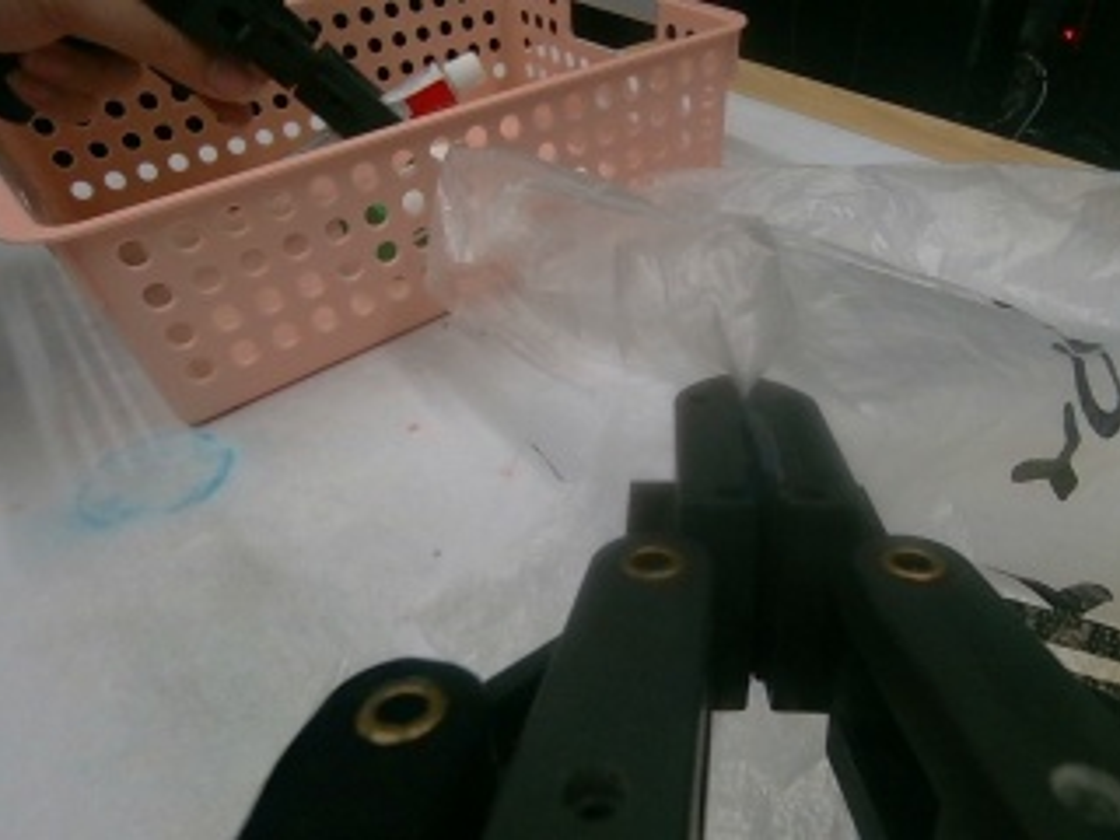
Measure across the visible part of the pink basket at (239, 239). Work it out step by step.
True size ≈ 26.8 cm
Edge pixels: (72, 272), (735, 49)
Size in the image = √((735 − 72)² + (272 − 49)²) = 699 px
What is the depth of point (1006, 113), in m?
1.760
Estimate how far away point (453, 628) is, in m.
0.206
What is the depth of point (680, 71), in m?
0.334
